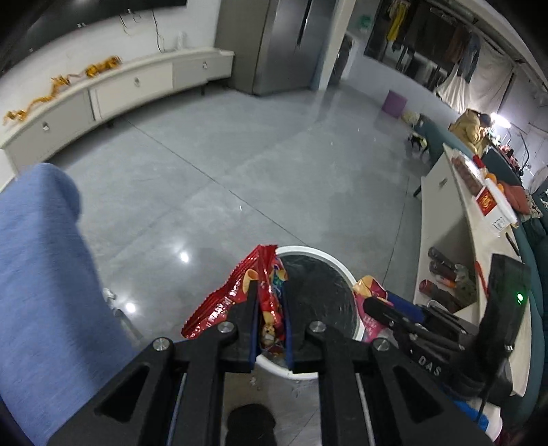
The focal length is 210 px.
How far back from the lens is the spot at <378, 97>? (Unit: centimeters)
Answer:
Approx. 265.7 centimeters
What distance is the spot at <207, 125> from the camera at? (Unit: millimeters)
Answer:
Approx. 1130 millimeters
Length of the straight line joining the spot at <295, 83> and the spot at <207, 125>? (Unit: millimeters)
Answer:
Approx. 1235 millimeters
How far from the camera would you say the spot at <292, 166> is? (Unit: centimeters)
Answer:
Approx. 101.0 centimeters
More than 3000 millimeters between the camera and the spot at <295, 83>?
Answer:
No
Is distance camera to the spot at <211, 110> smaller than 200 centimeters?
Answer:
Yes
